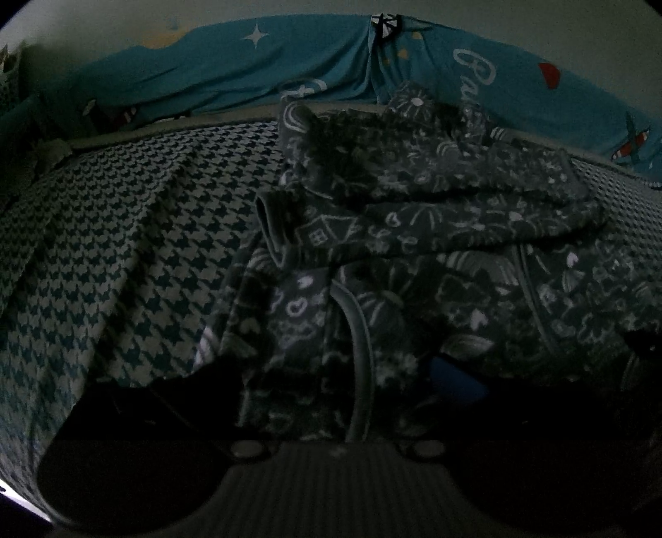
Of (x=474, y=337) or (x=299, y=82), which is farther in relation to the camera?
(x=299, y=82)

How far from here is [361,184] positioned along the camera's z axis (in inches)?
9.73

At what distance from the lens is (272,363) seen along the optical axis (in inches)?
6.28

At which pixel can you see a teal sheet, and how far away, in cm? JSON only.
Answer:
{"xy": [248, 70], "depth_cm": 39.6}

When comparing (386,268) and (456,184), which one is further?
(456,184)

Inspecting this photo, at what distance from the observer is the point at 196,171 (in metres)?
0.317

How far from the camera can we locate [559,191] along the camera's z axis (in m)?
0.278

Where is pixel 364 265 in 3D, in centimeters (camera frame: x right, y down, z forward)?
(1.8, -0.9, 19.1)

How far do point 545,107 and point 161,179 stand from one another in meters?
0.647

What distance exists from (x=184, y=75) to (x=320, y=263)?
18.29 inches

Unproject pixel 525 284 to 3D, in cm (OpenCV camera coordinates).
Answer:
(14.2, 0.3, 19.9)

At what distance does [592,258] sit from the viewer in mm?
227

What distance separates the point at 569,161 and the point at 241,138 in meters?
0.442

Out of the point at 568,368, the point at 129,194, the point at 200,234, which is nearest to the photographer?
the point at 568,368

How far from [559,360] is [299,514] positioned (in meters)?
0.185

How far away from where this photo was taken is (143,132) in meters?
0.399

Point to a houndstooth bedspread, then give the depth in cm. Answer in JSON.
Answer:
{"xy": [123, 248], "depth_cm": 22.8}

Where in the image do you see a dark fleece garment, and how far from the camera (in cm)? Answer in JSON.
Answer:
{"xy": [413, 257], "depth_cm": 19.7}

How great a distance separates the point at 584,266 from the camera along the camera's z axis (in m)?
0.213

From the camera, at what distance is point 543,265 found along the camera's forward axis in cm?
20.7
